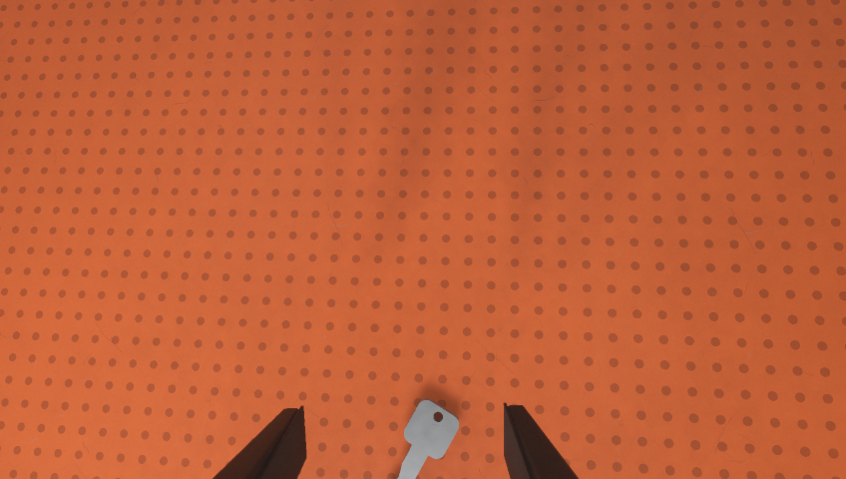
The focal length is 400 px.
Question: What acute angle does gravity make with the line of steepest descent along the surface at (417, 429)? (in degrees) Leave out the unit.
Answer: 90

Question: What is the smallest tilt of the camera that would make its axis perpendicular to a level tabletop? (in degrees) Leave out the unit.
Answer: 9

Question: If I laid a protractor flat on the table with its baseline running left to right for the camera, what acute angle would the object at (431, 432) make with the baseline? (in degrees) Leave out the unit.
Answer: 60

